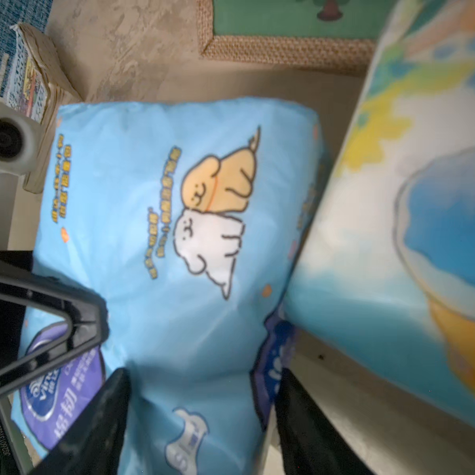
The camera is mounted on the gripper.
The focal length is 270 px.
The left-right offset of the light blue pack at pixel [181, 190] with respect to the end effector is 0.7 cm to the left.
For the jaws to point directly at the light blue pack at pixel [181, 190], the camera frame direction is up.
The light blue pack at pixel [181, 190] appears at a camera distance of 8.0 cm.
